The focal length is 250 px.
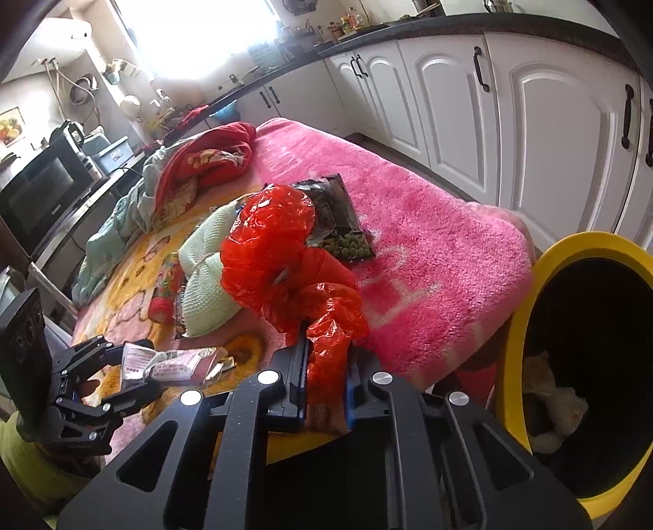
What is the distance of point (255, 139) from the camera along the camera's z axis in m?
0.59

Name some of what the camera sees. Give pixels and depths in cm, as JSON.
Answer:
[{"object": "blanket", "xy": [429, 261], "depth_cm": 16.7}, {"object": "yellow bin", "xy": [527, 294], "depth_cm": 13.7}, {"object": "red bag", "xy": [294, 281], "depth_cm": 12.1}]

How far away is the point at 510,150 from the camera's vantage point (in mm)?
482

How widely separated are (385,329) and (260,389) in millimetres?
96

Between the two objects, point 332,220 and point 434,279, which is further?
point 332,220

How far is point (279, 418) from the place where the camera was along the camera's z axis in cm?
6.5

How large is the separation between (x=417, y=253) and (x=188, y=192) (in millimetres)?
462

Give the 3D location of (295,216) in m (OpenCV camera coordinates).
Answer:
(-0.015, -0.027, 0.127)

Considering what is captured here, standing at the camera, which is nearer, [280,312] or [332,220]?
[280,312]

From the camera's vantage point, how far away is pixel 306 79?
1255 mm

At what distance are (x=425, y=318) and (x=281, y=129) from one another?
592 mm

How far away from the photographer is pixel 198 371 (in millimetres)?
129

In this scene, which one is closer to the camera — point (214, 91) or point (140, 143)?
point (140, 143)

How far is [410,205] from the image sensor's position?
20.9cm

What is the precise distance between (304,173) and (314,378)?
29.6 cm

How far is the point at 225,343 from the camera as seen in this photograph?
189mm

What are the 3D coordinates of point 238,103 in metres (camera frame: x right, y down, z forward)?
(-0.529, -1.015, 1.238)

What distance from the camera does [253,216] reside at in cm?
12.5
